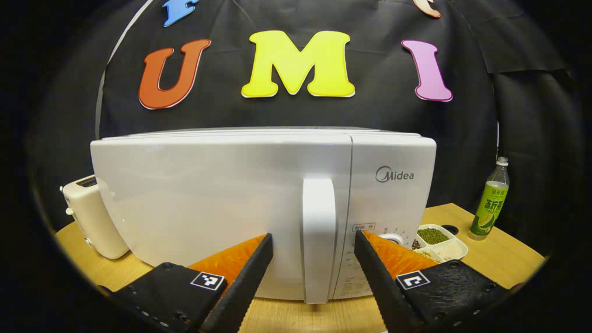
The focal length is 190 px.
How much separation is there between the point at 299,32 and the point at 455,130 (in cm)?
64.0

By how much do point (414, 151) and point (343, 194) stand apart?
0.064 metres

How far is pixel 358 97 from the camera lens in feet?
1.554

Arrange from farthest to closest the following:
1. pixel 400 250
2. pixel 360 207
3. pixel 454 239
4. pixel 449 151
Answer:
1. pixel 449 151
2. pixel 454 239
3. pixel 360 207
4. pixel 400 250

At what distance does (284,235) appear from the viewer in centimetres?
13.7

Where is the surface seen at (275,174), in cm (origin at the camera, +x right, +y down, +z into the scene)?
(-1.4, 0.6, 12.5)

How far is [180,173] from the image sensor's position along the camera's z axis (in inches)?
5.05

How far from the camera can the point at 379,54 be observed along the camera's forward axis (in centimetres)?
44.2

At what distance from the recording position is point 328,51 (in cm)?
45.9

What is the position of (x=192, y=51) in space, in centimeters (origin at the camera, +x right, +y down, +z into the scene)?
(-37.6, -43.5, 45.3)

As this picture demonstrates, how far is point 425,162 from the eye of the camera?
116mm

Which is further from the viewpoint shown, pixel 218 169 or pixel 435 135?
pixel 435 135

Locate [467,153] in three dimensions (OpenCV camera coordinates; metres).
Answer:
(0.591, -0.037, 0.440)

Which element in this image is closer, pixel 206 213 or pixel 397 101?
pixel 206 213

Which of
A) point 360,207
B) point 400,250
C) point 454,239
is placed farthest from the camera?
point 454,239

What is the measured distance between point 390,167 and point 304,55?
0.514 m

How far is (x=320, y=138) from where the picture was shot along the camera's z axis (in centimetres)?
11.8

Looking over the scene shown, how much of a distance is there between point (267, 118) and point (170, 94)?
365 millimetres

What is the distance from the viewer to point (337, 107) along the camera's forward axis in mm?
485

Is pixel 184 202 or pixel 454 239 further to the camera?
pixel 454 239

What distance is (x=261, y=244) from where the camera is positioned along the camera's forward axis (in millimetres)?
123

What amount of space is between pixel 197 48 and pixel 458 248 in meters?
0.933

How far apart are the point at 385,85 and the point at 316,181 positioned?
501 mm
